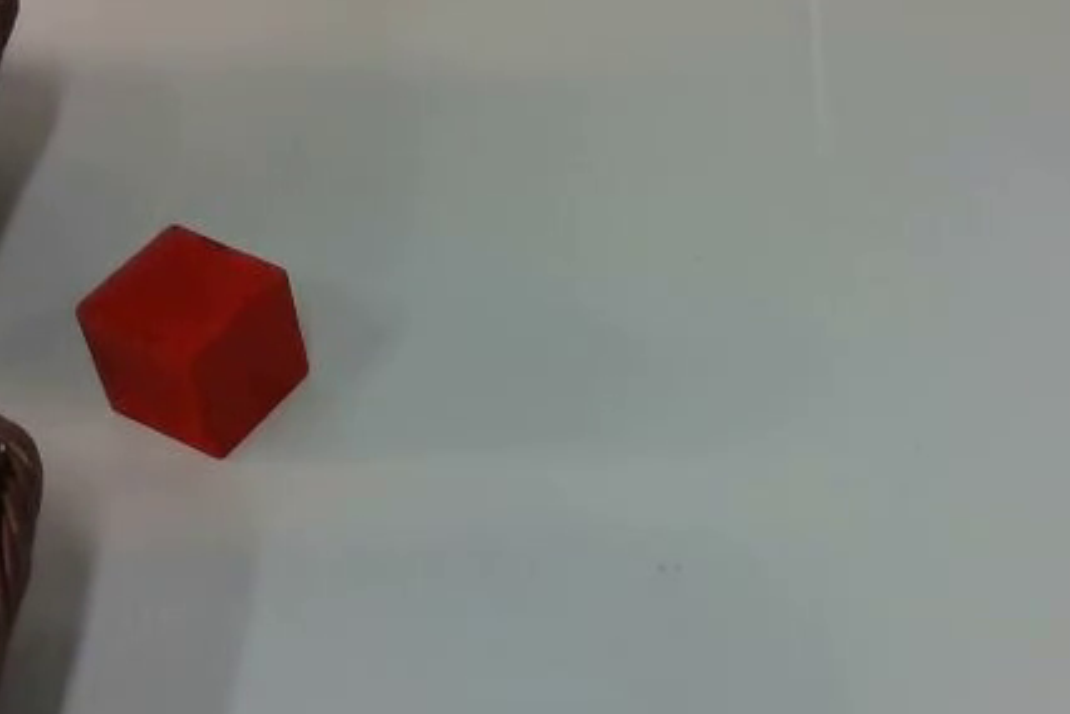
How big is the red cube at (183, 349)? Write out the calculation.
Actual size: about 7.7 cm
Edges: (119, 414), (270, 263)
Size in pixels = sqrt((270 - 119)^2 + (414 - 263)^2) = 214 px
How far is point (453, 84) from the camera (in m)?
0.661
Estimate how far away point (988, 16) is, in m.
0.685
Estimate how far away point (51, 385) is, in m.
0.547
